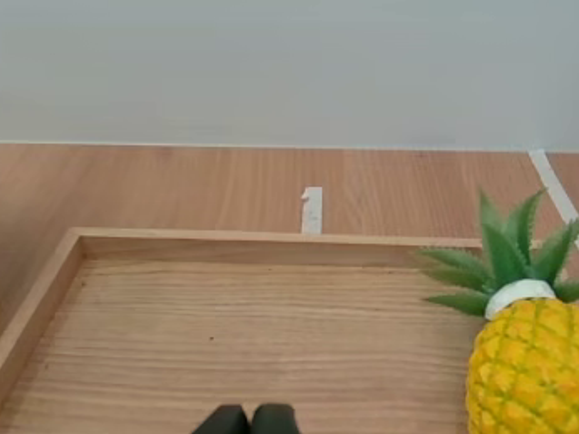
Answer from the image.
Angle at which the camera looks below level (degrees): 33
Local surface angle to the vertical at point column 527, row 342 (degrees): 65
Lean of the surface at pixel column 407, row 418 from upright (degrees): 90
